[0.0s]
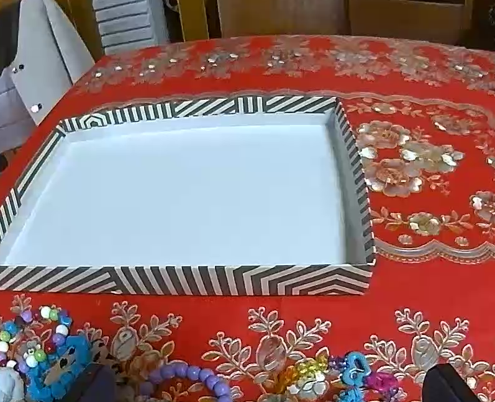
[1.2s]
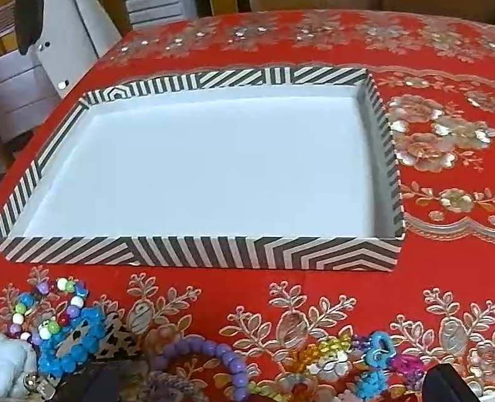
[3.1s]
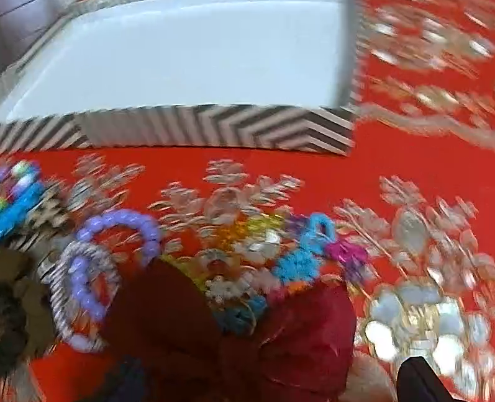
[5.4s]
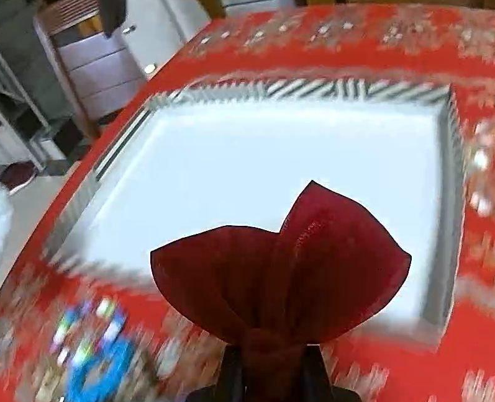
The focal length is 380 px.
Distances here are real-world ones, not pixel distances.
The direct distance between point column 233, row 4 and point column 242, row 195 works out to 1.026 m.
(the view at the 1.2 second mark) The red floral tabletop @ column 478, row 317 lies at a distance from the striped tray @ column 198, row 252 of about 0.191 m.
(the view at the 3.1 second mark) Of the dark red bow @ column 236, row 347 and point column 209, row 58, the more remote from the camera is point column 209, row 58.
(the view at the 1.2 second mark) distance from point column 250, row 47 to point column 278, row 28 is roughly 0.087 m
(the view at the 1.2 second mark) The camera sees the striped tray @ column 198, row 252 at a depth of 0.250 m.
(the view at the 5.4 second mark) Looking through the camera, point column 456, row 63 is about 0.387 m away.
